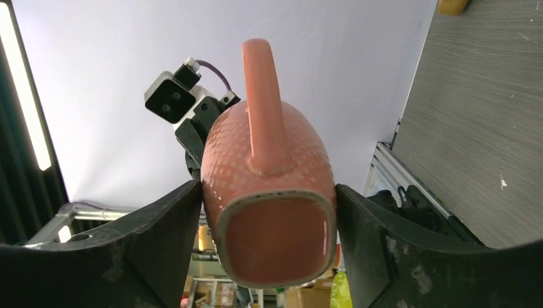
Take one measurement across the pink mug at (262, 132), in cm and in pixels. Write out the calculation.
Real size: about 11.3 cm
Edges: (252, 39), (279, 286)
Size in the image = sqrt((279 - 252)^2 + (286 - 39)^2) = 248 px
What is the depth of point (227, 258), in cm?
11.3
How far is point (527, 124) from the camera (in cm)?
37.3
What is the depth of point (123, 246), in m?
0.070
